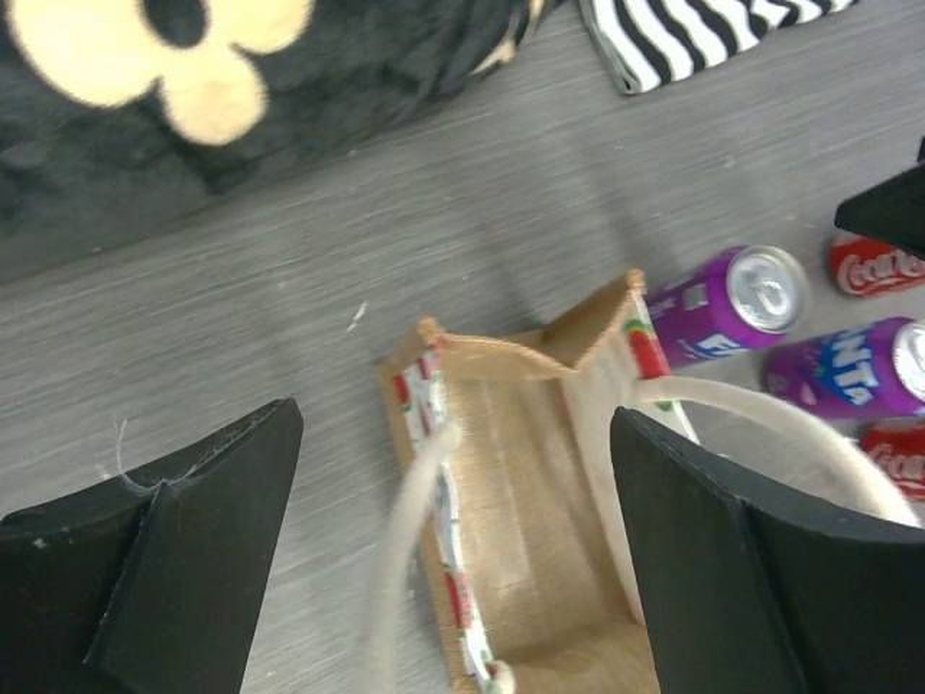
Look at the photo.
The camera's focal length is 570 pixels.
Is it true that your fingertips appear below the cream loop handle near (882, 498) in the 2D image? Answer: No.
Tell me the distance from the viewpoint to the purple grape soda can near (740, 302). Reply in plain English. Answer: 32.8cm.
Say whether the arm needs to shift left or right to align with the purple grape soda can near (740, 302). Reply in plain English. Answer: Right!
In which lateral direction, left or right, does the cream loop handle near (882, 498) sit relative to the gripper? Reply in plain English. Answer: Hmm, right.
